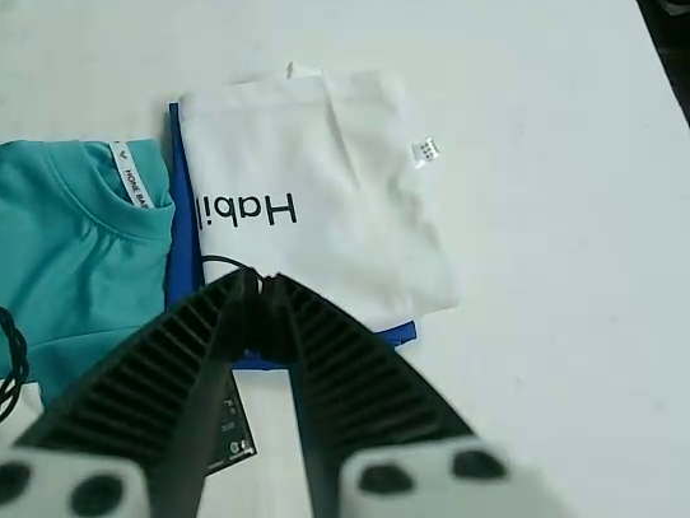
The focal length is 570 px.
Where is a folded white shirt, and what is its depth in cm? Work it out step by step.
Position in the image: (308, 200)
Edges: (196, 221), (418, 184)
Size in pixels = sqrt((418 - 196)**2 + (221 - 184)**2) = 225 px
True size ~ 13.4 cm
Depth = focal length * true size / size in pixels = 570 * 13.4 / 225 = 33.9 cm
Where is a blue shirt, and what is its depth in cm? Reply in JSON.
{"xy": [182, 265], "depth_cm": 32.4}
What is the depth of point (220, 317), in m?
0.116
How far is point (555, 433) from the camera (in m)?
0.358
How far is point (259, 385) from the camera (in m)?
0.330
